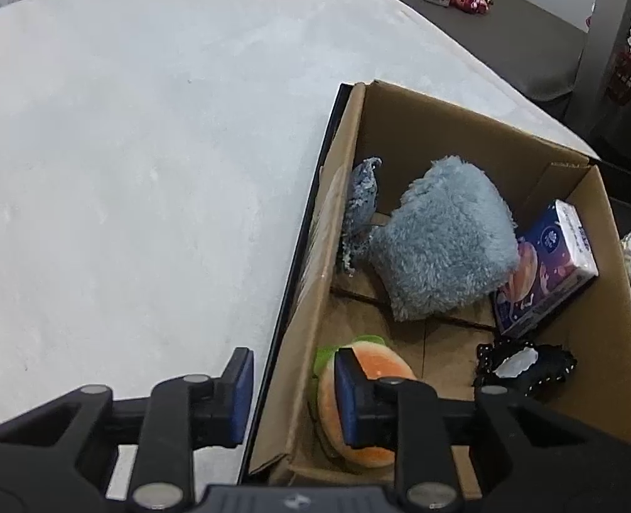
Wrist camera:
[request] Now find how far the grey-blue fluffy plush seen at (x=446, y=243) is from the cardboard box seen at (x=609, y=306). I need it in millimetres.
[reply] 87 mm
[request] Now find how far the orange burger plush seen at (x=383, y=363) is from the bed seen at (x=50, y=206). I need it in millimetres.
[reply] 221 mm
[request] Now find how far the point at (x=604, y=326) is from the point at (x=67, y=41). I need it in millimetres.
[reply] 482 mm
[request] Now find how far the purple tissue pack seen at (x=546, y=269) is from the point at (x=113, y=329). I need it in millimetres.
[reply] 223 mm
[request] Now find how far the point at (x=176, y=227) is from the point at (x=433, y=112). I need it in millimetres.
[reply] 159 mm
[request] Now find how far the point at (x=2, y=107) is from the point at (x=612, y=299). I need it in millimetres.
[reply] 439 mm
